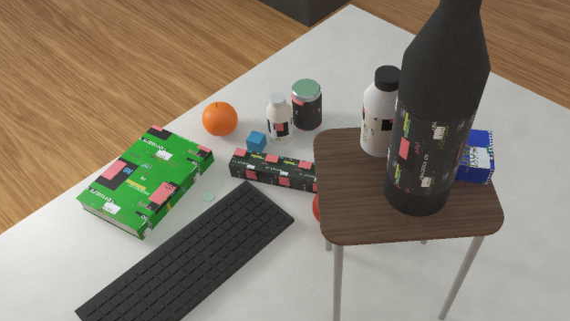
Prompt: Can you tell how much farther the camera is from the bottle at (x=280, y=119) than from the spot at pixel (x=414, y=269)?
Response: 14.8 cm

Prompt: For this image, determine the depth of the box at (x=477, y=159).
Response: 54.2 cm

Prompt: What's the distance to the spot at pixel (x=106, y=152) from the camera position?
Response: 189.9 cm

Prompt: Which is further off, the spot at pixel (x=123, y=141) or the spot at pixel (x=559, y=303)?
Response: the spot at pixel (x=123, y=141)

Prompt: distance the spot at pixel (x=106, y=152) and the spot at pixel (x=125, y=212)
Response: 110.6 cm

